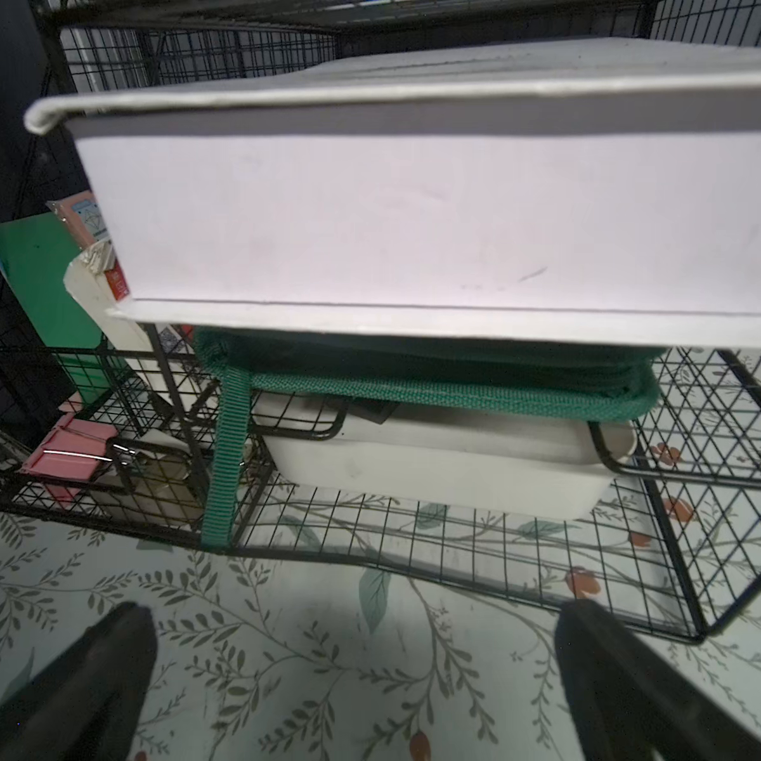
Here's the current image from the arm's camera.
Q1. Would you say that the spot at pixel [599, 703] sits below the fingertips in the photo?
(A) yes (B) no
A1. (A)

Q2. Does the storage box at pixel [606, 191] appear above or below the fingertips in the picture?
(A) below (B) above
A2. (B)

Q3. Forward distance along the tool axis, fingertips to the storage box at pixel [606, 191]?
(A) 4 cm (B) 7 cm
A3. (A)

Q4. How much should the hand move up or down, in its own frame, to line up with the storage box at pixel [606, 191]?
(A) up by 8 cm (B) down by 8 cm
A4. (A)

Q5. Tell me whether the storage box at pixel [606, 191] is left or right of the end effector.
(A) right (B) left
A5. (A)

